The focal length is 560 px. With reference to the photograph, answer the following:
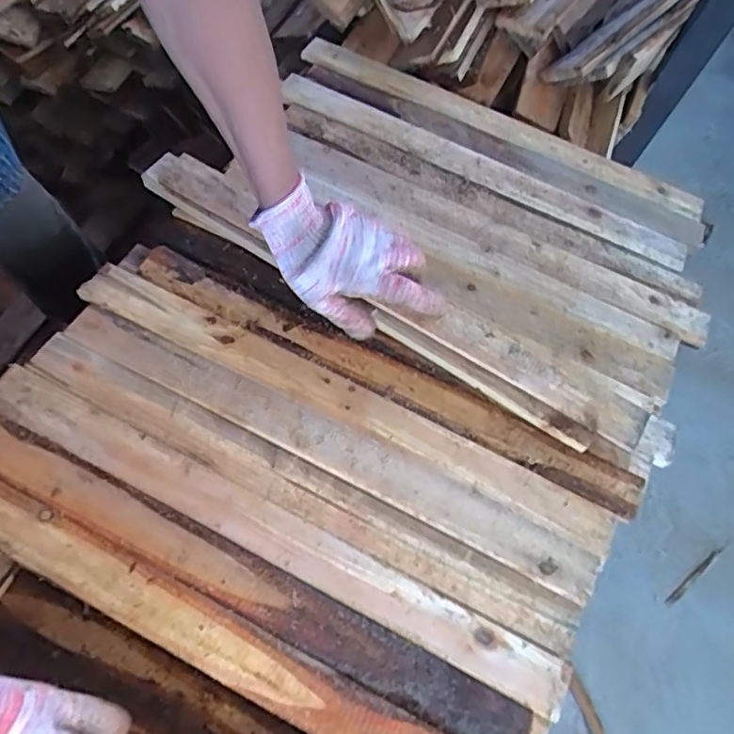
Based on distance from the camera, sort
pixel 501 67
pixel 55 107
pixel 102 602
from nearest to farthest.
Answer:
pixel 102 602
pixel 501 67
pixel 55 107

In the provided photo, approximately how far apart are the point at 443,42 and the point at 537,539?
2.134 feet

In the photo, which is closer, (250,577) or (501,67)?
(250,577)

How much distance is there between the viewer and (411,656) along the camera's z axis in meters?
0.410

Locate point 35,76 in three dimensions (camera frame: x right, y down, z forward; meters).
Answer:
(-0.714, -0.624, 1.201)

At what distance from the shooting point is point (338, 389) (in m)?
0.493

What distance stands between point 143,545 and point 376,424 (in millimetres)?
205

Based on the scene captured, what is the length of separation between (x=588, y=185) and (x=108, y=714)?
66.8 centimetres

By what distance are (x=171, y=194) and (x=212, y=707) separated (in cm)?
45.7

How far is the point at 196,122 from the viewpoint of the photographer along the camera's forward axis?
47.81 inches

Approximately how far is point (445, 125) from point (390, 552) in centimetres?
50.2

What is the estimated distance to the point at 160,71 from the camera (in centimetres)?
118.1

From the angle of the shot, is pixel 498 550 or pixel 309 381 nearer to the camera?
pixel 498 550

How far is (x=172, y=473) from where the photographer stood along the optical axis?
44.6 cm

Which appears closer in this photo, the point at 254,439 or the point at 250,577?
the point at 250,577

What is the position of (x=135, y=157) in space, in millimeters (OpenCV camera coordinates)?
(-554, -502, 1339)

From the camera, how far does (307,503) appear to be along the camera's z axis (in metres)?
0.449

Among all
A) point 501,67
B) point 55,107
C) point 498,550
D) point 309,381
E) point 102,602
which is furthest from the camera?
point 55,107

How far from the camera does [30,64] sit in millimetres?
1182

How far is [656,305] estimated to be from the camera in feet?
1.883

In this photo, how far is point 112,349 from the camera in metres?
0.490

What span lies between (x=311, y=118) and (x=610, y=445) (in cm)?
47.7

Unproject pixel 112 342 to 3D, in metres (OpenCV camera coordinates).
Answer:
(-0.225, -0.022, 0.493)
